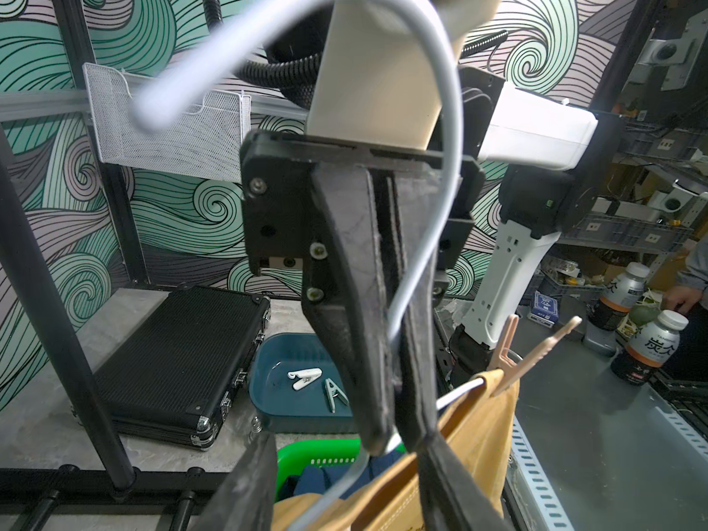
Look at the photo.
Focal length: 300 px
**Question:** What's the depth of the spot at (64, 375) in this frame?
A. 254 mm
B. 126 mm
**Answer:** A

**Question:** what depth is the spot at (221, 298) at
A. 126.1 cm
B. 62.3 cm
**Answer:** B

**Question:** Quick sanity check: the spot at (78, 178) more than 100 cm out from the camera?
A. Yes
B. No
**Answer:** B

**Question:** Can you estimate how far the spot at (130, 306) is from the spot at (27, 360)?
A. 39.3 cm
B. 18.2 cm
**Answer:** B

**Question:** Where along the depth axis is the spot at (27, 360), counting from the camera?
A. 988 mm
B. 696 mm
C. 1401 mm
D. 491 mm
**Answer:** D

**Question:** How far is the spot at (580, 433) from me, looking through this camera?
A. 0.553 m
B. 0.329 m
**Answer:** A

